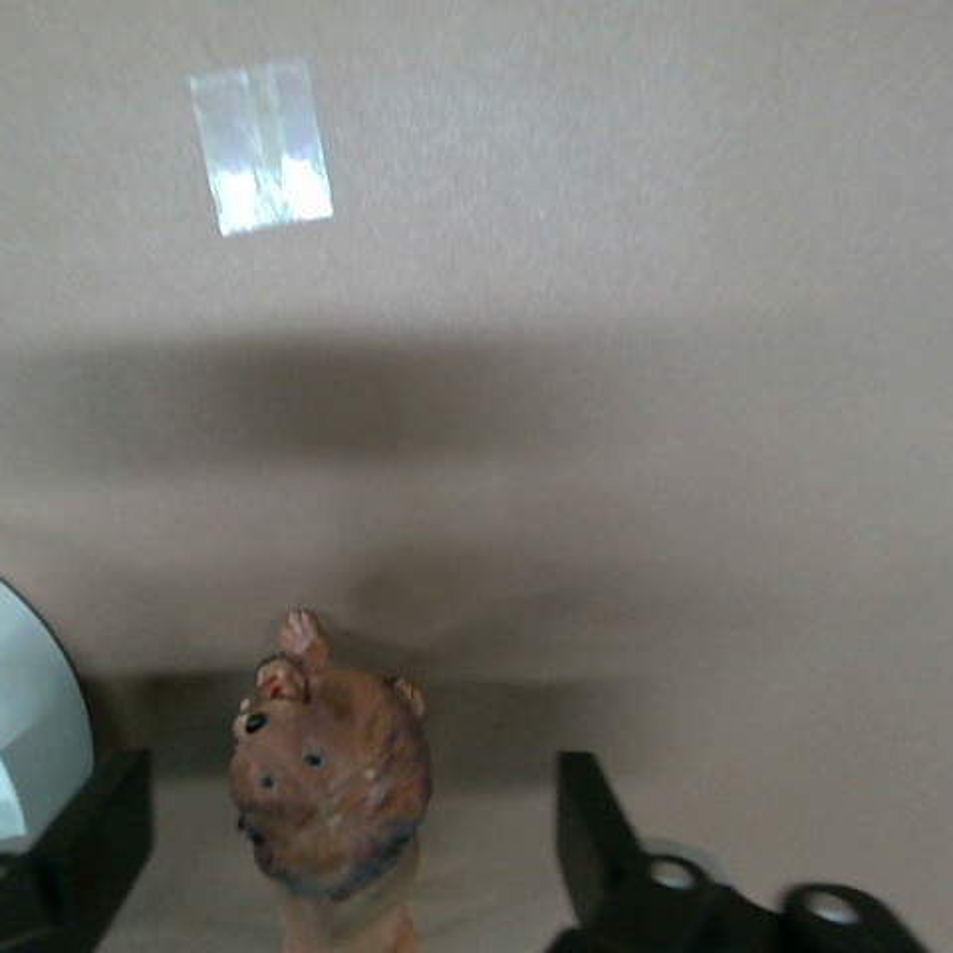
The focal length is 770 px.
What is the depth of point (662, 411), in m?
0.172
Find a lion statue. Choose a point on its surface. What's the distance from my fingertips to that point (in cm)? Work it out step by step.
Where the fingertips would meet: pixel (354, 776), depth ≈ 16.4 cm
Lion statue: pixel (330, 785), depth ≈ 11.4 cm
Forward = object depth − fingertip depth = 11.4 − 16.4 = -5.0 cm
Right of the fingertips ≈ 0.0 cm
Down from the fingertips ≈ -1.8 cm
Straight-line distance = √(forward² + right² + down²) = √((-5.0)² + 0.0² + (-1.8)²) = 5.3 cm
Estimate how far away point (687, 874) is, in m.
0.106
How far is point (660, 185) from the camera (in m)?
0.159
